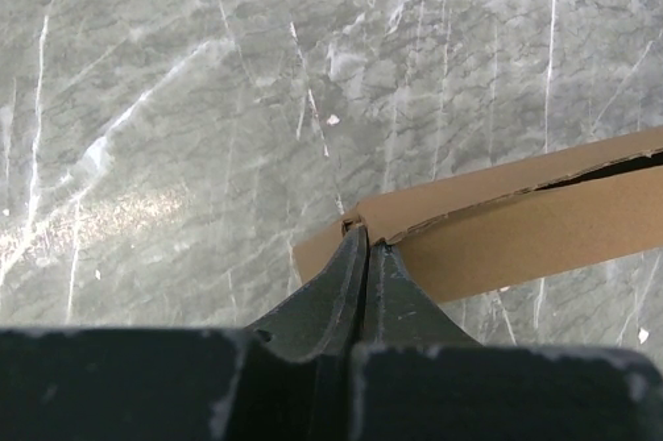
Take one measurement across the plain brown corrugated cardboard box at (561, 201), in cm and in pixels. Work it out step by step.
True span ~ 4.3 cm
Opposite edges: (550, 154), (578, 266)
Span in pixels = sqrt((578 - 550)**2 + (266 - 154)**2) = 115 px
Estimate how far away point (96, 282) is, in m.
0.248
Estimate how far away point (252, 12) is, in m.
0.289
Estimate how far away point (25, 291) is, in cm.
23.8
